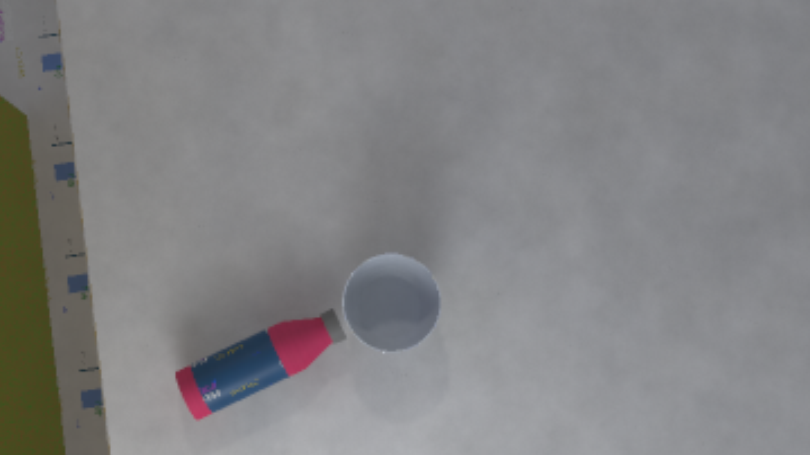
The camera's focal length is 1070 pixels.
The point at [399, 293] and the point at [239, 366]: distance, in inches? 6.3 inches
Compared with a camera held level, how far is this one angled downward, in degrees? 82 deg
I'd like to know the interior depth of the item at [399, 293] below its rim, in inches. 2.3 inches
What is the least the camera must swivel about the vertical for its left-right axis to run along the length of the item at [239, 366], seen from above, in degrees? 26 deg
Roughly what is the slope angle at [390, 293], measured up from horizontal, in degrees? 0 deg
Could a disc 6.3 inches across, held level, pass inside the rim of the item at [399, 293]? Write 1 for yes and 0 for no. 0
